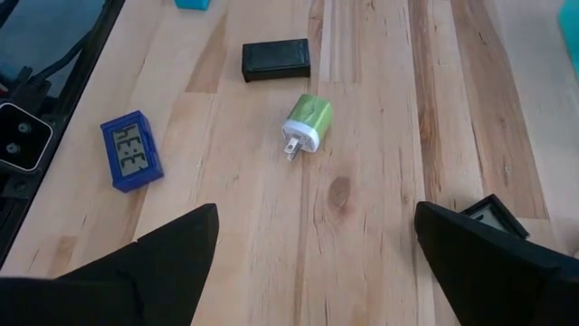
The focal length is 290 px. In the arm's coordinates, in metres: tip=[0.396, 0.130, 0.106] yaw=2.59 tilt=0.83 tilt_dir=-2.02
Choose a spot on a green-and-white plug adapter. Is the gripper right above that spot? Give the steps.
Green-and-white plug adapter: pixel (308, 121)
Where the gripper would land: (326, 259)
Offset right in the image ≈ -0.009 m
Offset up in the image ≈ 0.095 m
Image right, in the arm's axes = (cos(yaw), sin(yaw)) = (cos(2.59), sin(2.59)) = (-0.852, 0.524)
Image up, in the arm's axes = (-sin(yaw), cos(yaw)) = (-0.524, -0.852)
Move = offset right * image right + offset up * image up = -0.009 * (-0.852, 0.524) + 0.095 * (-0.524, -0.852) = (-0.042, -0.086) m
New position = tip + move = (0.396, 0.130) + (-0.042, -0.086) = (0.354, 0.044) m
Distance to move = sqrt((-0.042)^2 + (-0.086)^2) = 0.096 m
Lined up (within 0.02 m)? 0.096 >= 0.02, so no
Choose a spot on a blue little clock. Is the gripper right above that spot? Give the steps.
Blue little clock: pixel (131, 149)
Where the gripper would land: (326, 259)
Offset right in the image ≈ -0.157 m
Offset up in the image ≈ 0.085 m
Image right, in the arm's axes = (cos(yaw), sin(yaw)) = (cos(2.59), sin(2.59)) = (-0.852, 0.524)
Image up, in the arm's axes = (-sin(yaw), cos(yaw)) = (-0.524, -0.852)
Move = offset right * image right + offset up * image up = -0.157 * (-0.852, 0.524) + 0.085 * (-0.524, -0.852) = (0.089, -0.155) m
New position = tip + move = (0.396, 0.130) + (0.089, -0.155) = (0.485, -0.025) m
Distance to move = sqrt(0.089^2 + (-0.155)^2) = 0.179 m
Lined up (within 0.02 m)? 0.179 >= 0.02, so no
